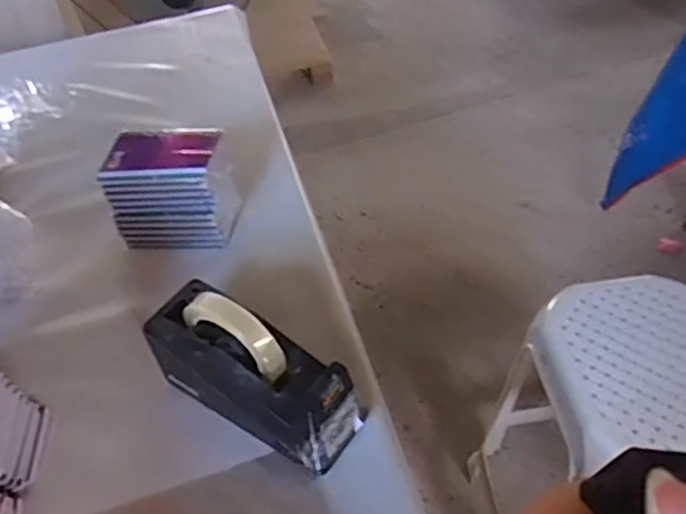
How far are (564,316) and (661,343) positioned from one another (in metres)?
0.132

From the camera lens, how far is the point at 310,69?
2550 mm

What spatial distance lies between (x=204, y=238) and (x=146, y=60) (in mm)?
502

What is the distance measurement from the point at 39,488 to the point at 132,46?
82.0cm

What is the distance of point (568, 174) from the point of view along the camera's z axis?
192.7 cm

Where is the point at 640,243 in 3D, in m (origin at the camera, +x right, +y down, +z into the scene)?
(0.808, -0.038, 1.840)

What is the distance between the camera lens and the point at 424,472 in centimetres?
145.2

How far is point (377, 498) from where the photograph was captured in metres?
0.585

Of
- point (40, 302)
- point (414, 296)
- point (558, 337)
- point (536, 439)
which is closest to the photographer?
point (40, 302)

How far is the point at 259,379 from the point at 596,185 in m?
1.552

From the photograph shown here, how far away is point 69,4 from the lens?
1798mm

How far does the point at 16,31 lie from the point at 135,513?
1.453 meters

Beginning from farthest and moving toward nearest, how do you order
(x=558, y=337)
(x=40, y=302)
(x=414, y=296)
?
1. (x=414, y=296)
2. (x=558, y=337)
3. (x=40, y=302)

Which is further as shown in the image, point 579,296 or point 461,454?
point 461,454

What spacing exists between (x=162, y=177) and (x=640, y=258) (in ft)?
4.862

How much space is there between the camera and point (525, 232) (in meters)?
1.851

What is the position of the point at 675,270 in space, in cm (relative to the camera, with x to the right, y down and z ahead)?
(90.9, 3.8, 185.3)

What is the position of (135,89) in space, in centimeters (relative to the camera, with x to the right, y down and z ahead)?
(-33.6, -27.1, 108.4)

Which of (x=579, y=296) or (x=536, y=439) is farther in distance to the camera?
(x=536, y=439)

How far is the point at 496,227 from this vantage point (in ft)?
6.137

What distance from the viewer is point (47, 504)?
0.605m

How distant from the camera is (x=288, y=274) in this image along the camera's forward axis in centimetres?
77.2

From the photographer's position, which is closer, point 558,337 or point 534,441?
point 558,337
